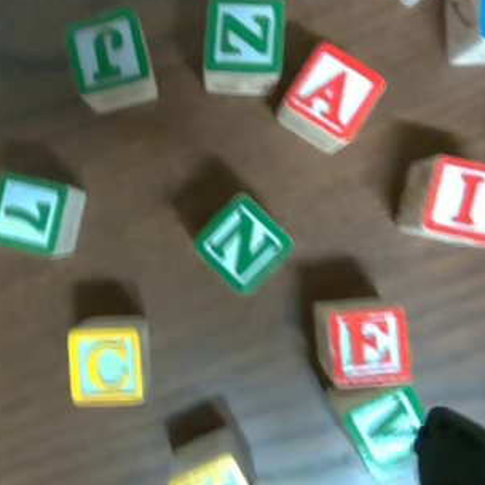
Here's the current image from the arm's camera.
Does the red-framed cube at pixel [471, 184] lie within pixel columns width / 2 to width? Yes
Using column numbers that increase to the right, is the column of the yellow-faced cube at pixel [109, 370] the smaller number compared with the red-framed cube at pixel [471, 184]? Yes
